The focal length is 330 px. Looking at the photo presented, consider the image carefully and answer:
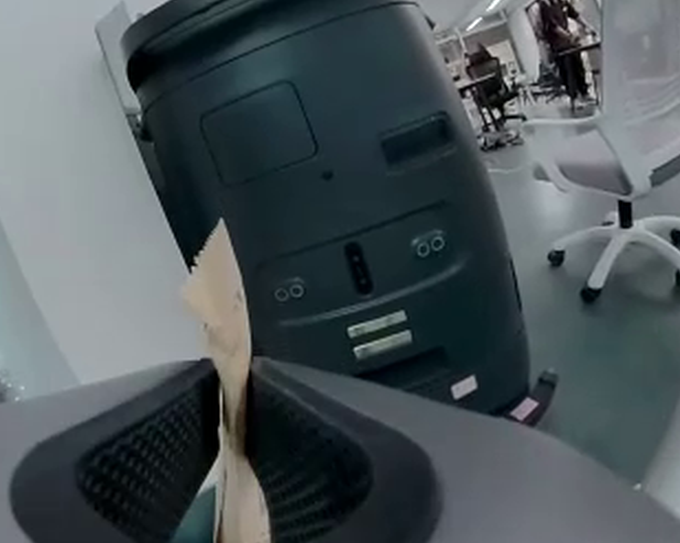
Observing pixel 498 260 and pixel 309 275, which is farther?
pixel 498 260

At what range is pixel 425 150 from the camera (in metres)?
0.479

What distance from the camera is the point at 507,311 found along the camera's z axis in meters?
0.626

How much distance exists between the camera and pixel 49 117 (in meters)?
0.248

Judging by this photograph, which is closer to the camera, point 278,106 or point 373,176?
point 278,106

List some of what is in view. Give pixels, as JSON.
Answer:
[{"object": "wrapper", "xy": [223, 372]}]

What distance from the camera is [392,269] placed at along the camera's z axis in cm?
53.1

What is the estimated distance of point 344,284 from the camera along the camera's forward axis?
1.739 ft

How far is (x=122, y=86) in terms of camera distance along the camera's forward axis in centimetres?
37.0

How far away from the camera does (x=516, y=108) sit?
4315 millimetres

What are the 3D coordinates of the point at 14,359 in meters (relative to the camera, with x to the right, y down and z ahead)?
(-0.381, 0.134, 0.287)

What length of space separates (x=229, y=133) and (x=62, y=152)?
23.4cm

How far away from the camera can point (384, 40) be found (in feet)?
1.372

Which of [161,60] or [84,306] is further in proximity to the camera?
[161,60]

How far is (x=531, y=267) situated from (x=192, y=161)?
4.493 ft

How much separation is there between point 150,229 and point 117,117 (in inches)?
6.69

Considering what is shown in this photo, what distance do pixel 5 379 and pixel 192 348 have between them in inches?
11.31

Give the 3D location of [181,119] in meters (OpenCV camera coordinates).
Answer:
(-0.228, -0.224, 0.419)
